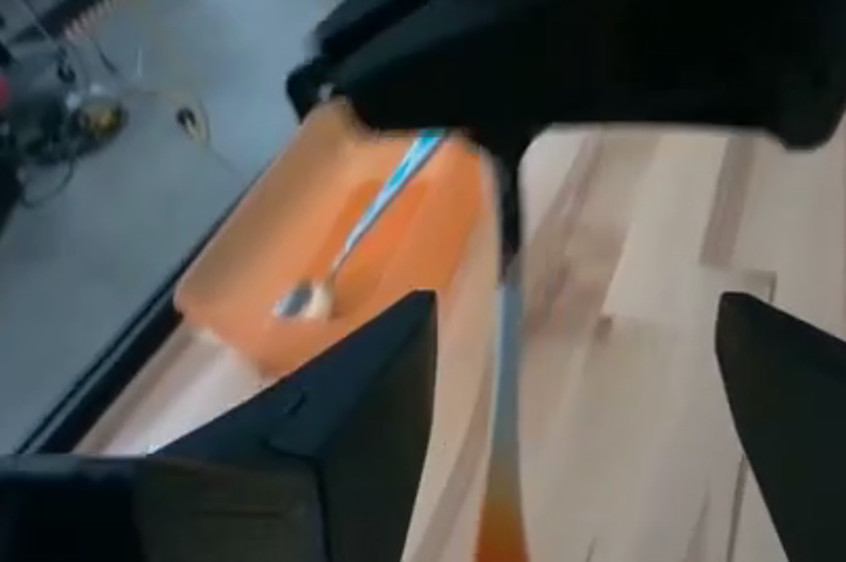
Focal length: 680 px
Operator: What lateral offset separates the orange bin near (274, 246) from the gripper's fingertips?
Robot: left by 17.0 cm
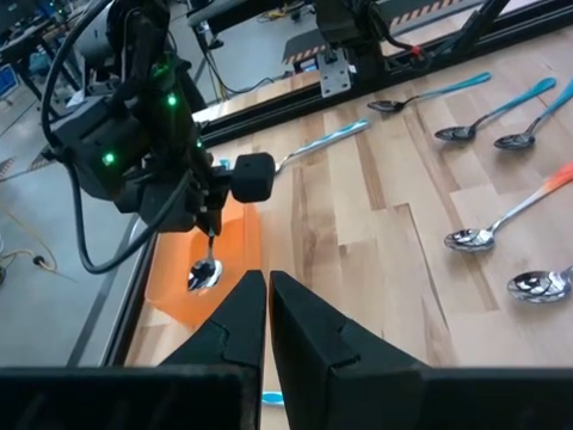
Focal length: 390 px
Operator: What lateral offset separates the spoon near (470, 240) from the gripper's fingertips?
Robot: right by 22.1 cm
